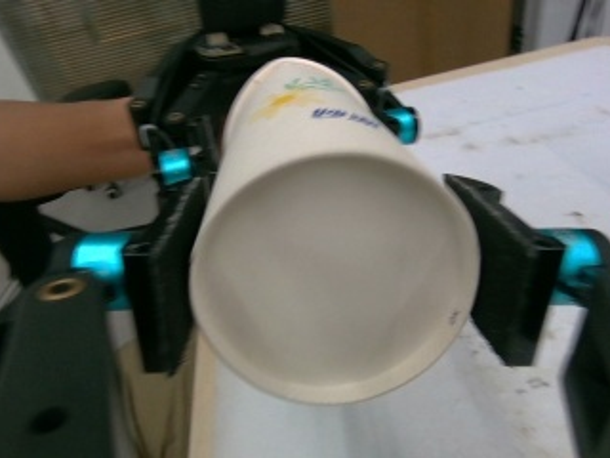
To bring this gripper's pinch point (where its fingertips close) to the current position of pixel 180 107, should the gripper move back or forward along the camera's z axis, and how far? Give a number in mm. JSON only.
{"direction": "forward", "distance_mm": 48}

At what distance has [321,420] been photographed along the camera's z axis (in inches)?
8.12

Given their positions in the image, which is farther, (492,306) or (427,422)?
(427,422)

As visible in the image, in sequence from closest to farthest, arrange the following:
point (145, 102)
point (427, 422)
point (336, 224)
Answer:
point (336, 224) → point (145, 102) → point (427, 422)

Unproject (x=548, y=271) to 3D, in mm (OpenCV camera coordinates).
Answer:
(41, 7, 71)

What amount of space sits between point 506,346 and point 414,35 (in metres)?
1.915

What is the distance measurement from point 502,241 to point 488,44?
79.04 inches

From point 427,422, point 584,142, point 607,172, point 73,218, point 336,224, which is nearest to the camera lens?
point 336,224

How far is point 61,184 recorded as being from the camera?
0.314m

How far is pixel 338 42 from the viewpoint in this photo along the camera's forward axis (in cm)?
19.4

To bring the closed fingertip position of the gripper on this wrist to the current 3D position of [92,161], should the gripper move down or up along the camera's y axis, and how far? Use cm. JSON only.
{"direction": "up", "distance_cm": 5.6}

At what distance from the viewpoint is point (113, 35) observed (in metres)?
1.882

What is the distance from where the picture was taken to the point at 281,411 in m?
0.214

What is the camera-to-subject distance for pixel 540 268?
71 millimetres

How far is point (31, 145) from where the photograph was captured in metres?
0.292

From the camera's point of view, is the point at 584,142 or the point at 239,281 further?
the point at 584,142

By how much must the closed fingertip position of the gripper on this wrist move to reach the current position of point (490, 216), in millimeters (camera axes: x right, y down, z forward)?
(31, -9, -30)

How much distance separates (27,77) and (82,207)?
30.95 inches

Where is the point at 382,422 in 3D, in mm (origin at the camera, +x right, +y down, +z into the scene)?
(37, 93, 200)

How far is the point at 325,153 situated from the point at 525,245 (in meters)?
0.039

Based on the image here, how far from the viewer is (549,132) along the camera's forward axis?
39.0 cm

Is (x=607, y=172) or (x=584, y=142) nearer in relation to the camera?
(x=607, y=172)

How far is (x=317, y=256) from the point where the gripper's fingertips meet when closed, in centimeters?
4.2

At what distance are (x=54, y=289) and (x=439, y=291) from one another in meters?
0.066

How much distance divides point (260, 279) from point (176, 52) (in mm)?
154

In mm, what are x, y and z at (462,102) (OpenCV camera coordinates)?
(180, -146, 480)

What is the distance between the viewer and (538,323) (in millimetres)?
76
